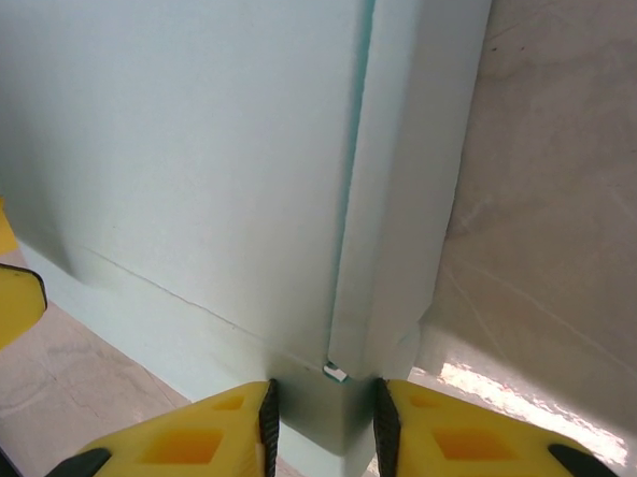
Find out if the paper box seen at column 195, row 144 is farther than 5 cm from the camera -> Yes
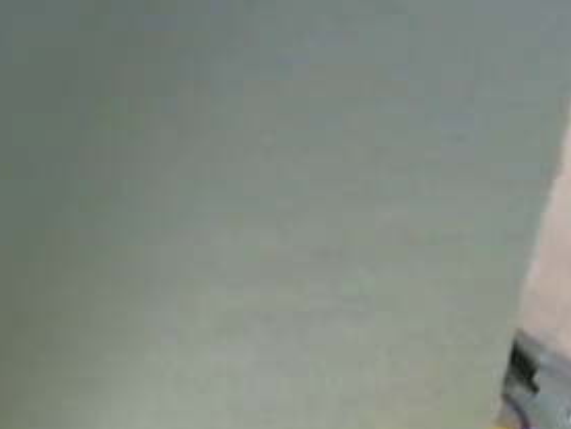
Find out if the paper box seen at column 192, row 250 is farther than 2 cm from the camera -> Yes
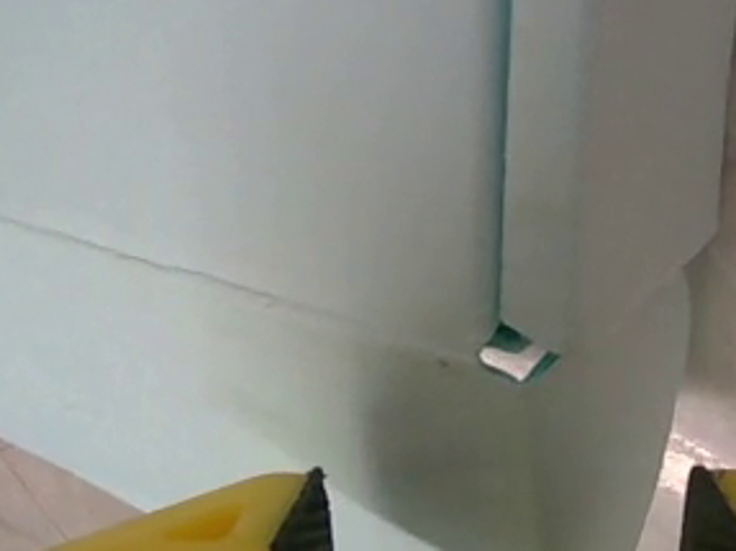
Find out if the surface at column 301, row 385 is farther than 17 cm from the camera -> No
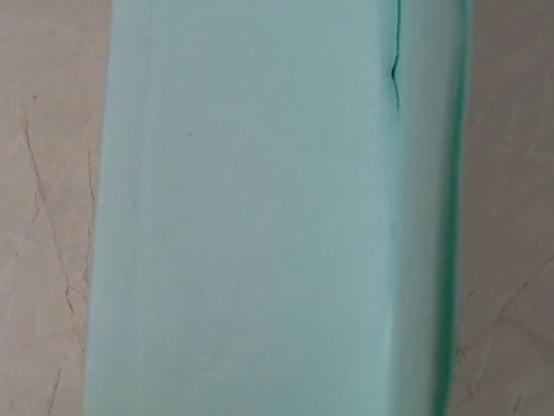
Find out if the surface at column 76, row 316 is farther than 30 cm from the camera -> No
